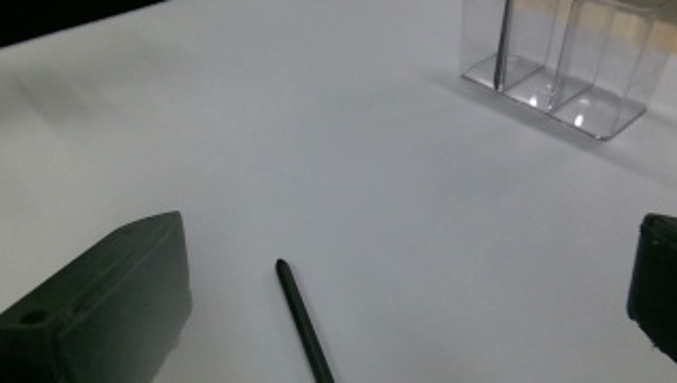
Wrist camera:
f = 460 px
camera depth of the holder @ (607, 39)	25.0 cm
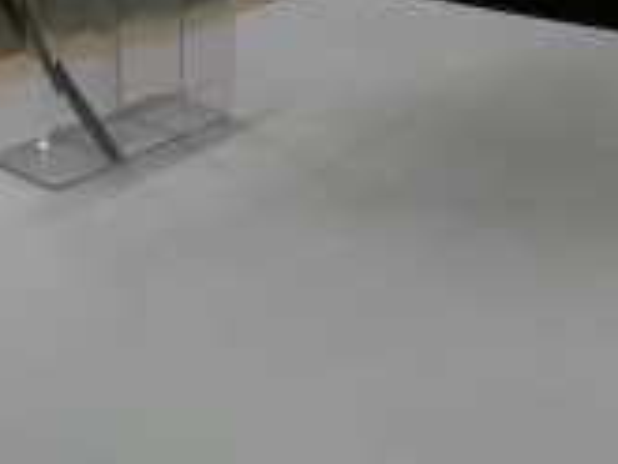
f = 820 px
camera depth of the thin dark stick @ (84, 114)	36.3 cm
